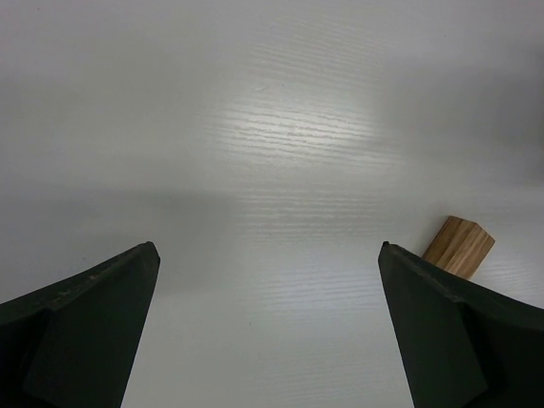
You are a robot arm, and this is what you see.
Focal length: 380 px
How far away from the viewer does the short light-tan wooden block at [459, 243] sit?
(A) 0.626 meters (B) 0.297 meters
B
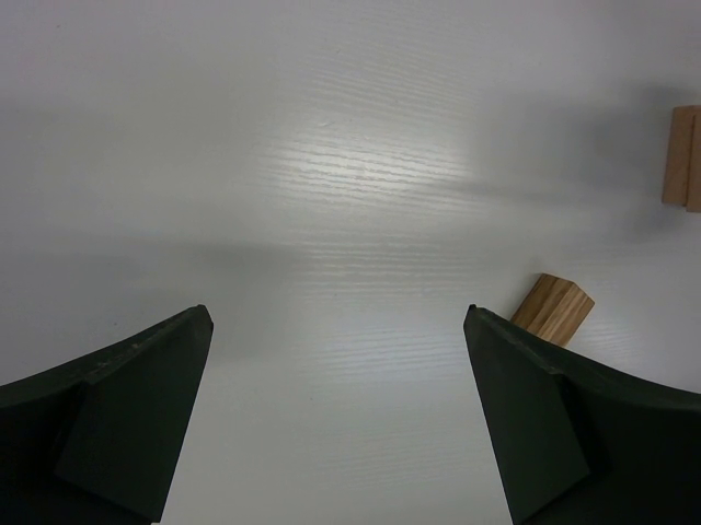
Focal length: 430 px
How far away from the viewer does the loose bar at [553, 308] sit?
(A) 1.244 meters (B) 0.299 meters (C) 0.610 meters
B
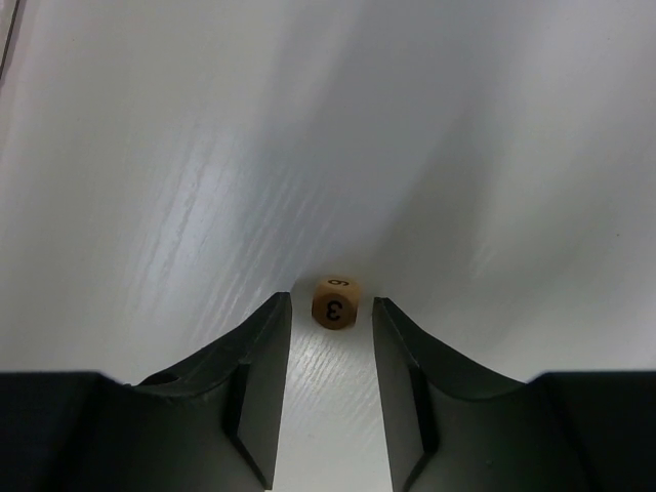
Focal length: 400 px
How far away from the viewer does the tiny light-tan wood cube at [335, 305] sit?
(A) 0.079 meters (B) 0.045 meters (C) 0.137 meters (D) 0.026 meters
C
